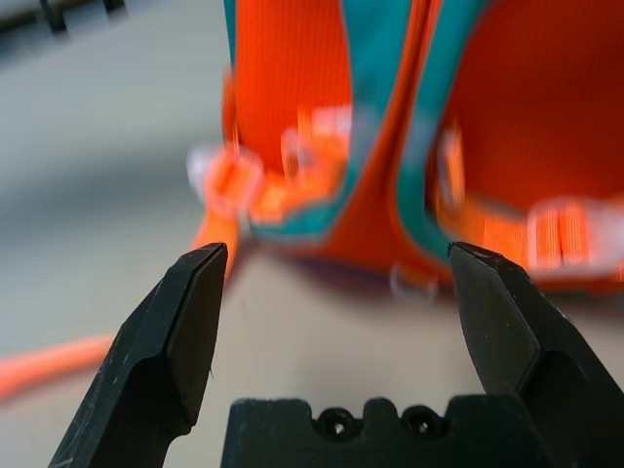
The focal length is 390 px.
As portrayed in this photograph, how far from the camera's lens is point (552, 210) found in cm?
18.2

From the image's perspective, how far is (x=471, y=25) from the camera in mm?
130

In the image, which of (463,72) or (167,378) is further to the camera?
(463,72)

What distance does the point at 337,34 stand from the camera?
176 mm

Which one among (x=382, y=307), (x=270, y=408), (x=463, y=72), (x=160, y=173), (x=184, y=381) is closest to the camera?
(x=270, y=408)

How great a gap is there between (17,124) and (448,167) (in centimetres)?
51.3

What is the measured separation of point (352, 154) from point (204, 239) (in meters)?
0.133

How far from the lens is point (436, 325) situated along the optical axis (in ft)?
0.707

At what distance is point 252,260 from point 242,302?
0.035 meters

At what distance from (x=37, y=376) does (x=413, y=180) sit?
22.3cm

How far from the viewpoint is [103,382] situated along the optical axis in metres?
0.071

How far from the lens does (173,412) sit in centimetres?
8.6

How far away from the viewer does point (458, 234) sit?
17.6 centimetres

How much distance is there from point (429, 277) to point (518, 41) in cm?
12.3

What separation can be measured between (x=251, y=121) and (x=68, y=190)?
221 millimetres

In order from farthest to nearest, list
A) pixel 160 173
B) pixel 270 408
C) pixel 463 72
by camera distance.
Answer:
pixel 160 173, pixel 463 72, pixel 270 408

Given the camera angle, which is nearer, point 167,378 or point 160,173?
point 167,378

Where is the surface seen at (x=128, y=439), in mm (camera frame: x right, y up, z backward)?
(-31, -37, -69)

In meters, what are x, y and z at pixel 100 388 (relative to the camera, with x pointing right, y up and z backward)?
(-0.037, -0.028, -0.070)

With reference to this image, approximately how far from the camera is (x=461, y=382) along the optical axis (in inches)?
7.50

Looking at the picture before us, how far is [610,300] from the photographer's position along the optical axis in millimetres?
217

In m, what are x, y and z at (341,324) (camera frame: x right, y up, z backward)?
(0.022, -0.052, -0.221)
